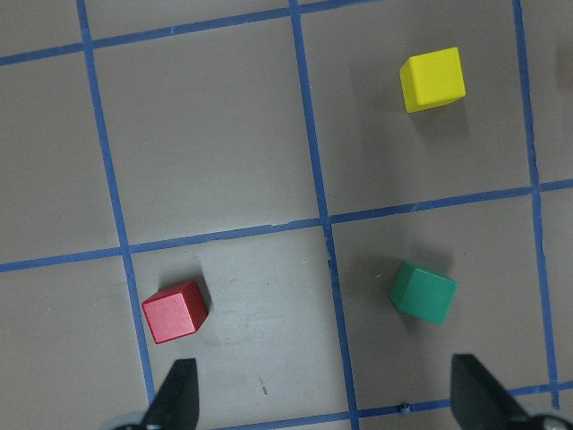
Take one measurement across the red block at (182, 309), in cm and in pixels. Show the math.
True size ≈ 6.5 cm
Edges: (147, 321), (204, 302)
Apparent size = √((204 - 147)² + (321 - 302)²) = 60 px
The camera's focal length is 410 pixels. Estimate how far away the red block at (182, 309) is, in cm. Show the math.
Distance from the camera = focal length × true size / apparent size = 410 × 6.5 / 60 = 44.4 cm
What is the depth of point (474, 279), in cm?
48.5
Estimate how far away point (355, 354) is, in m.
0.497
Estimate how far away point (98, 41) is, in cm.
47.3
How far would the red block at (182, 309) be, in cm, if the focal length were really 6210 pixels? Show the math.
Distance from the camera = focal length × true size / apparent size = 6210 × 6.5 / 60 = 672.8 cm
